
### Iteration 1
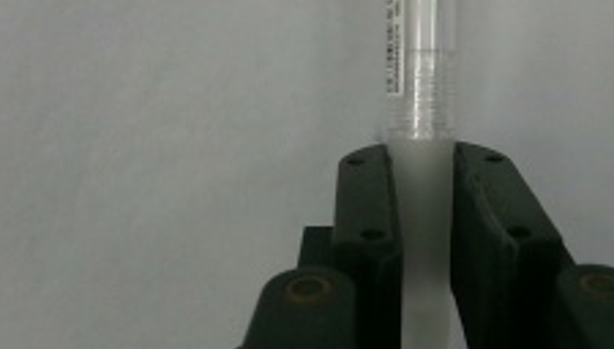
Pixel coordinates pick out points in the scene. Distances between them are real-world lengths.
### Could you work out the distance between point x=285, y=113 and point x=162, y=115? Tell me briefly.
Straight line: 2.5 cm.

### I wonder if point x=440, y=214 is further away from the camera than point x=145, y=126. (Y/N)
N

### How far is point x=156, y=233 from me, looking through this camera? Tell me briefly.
Point x=156, y=233 sits about 12.8 cm away.


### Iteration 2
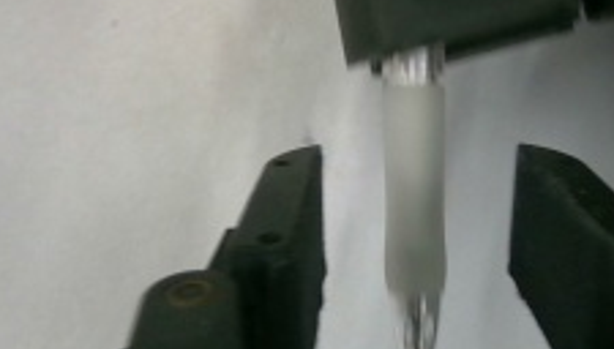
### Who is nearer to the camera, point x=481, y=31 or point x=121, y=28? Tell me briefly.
Should be point x=481, y=31.

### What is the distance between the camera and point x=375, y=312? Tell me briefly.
Depth: 16.1 cm.

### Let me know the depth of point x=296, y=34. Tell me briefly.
About 15.1 cm.

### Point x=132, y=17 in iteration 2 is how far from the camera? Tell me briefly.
15.2 cm or so.

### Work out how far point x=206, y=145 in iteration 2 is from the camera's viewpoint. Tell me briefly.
It's about 15.6 cm away.

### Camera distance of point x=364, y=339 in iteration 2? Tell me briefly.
16.2 cm from the camera.

